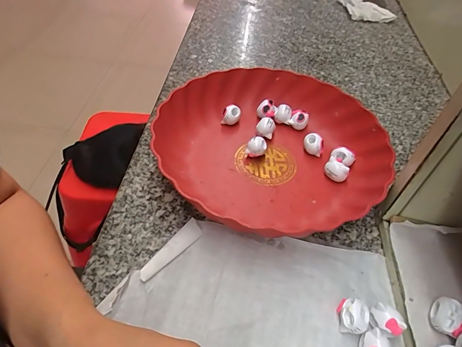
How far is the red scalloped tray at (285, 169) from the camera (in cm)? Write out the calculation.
Edges: (152, 150), (394, 150)
Physical size ≈ 26.7 cm
Apparent size = 394 − 152 = 242 px
Focal length ≈ 330 px
Depth = focal length × physical size ÷ apparent size = 330 × 26.7 ÷ 242 = 36.4 cm
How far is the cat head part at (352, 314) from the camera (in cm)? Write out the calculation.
Edges: (353, 298), (353, 334)
Physical size ≈ 2.8 cm
Apparent size = 334 − 298 = 36 px
Depth = focal length × physical size ÷ apparent size = 330 × 2.8 ÷ 36 = 25.7 cm
